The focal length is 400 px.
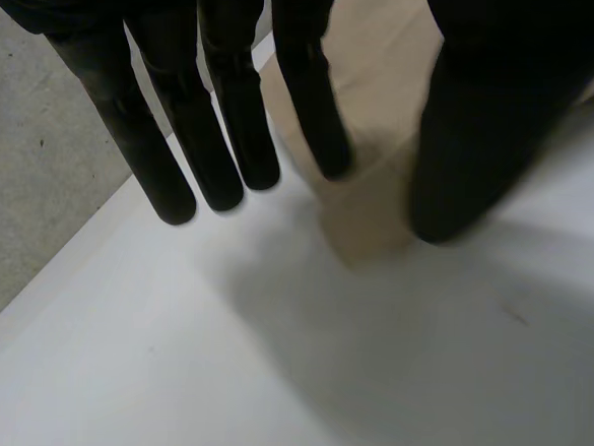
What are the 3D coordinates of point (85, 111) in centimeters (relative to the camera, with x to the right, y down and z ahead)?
(-26.2, -13.9, 49.2)

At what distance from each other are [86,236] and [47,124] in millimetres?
147

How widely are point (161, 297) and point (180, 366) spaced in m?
0.063

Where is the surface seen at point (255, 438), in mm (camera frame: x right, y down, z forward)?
(-13, 67, 120)

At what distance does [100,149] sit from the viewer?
508 millimetres

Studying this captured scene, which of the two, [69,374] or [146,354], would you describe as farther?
[69,374]

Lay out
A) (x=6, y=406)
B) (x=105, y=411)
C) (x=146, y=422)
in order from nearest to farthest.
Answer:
(x=146, y=422) → (x=105, y=411) → (x=6, y=406)

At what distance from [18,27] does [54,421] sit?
441 millimetres

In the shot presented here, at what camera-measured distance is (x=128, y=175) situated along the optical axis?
0.530 m

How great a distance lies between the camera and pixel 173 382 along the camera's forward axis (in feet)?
0.535

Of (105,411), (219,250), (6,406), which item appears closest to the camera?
(105,411)

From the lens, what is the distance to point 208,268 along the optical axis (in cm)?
21.0

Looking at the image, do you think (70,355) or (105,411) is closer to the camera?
(105,411)

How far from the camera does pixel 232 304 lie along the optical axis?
0.177 m

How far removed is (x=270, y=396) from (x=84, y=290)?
0.244 meters

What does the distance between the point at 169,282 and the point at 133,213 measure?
7.02 inches

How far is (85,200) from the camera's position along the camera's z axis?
51.0cm

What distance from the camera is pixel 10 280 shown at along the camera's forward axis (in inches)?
19.06

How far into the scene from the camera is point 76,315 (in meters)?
0.287

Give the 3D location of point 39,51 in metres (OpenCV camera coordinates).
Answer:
(-0.296, -0.197, 0.456)

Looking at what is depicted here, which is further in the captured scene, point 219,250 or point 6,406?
point 6,406

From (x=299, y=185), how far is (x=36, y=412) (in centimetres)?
19.9

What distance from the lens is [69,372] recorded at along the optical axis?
23.0cm
